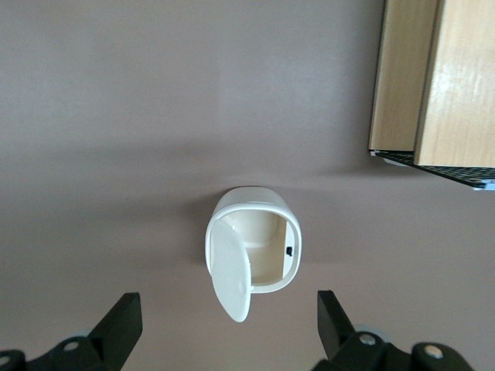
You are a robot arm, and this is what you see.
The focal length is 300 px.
Q: Is the trash can at 267,232 left or right of the gripper, and by how much? A rough figure will do.
A: Right 0.04m
Q: How far must I translate sideways so my jaws align with the lid at 230,274? A rough figure will do.
A: Left 0.02m
Q: Distance from the jaw tips to the trash can at 267,232 along the approach axis? A rough figure will do.
A: 0.38m
